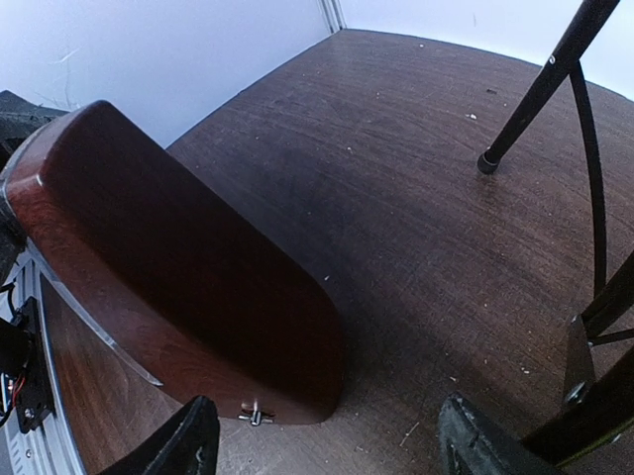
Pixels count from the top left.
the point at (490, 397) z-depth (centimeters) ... 17.3
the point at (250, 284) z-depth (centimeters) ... 13.9
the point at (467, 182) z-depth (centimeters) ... 27.5
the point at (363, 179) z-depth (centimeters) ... 31.1
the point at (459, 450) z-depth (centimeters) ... 7.4
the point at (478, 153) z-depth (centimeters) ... 29.2
